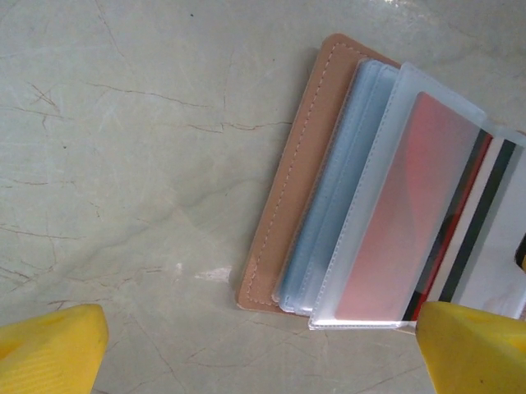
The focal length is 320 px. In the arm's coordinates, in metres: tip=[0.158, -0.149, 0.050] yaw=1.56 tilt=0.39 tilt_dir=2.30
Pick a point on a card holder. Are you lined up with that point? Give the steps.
Card holder: pixel (364, 107)
Spot straight below the gripper: (233, 270)
Gap right in the picture ≈ 0.046 m
Gap up in the picture ≈ 0.063 m
Picture right, in the arm's axes = (cos(yaw), sin(yaw)) = (cos(1.56), sin(1.56)) = (0.011, 1.000)
Picture up, in the arm's axes = (-sin(yaw), cos(yaw)) = (-1.000, 0.011)
Move = gap right × picture right + gap up × picture up = 0.046 × (0.011, 1.000) + 0.063 × (-1.000, 0.011) = (-0.062, 0.047) m
New position = tip + move = (0.158, -0.149) + (-0.062, 0.047) = (0.096, -0.102) m
Length of the move = √((-0.062)² + 0.047²) = 0.078 m
Lined up (within 0.02 m)? 0.078 ≥ 0.02, so no
